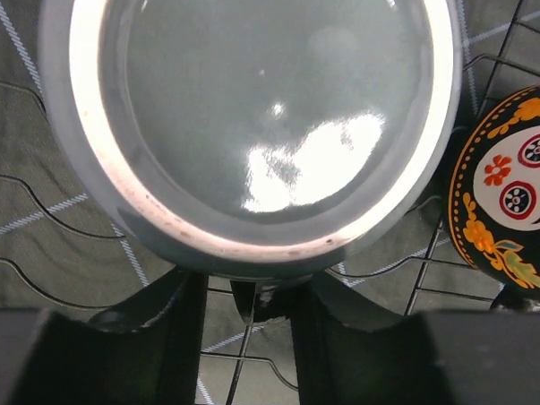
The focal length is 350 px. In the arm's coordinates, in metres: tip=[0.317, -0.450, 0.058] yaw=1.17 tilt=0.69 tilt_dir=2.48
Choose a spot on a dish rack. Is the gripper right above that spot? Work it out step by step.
Dish rack: pixel (501, 60)
Spot straight below the gripper: (246, 251)
Offset right in the image ≈ 0.147 m
Offset up in the image ≈ 0.088 m
Image right, in the arm's axes = (cos(yaw), sin(yaw)) = (cos(1.17), sin(1.17)) = (0.390, 0.921)
Image up, in the arm's axes = (-sin(yaw), cos(yaw)) = (-0.921, 0.390)
Move = offset right × image right + offset up × image up = 0.147 × (0.390, 0.921) + 0.088 × (-0.921, 0.390) = (-0.024, 0.170) m
Goal = tip + move = (0.317, -0.450) + (-0.024, 0.170) = (0.293, -0.280) m
Length of the move = √((-0.024)² + 0.170²) = 0.172 m
Lined up (within 0.02 m)? 0.172 ≥ 0.02, so no
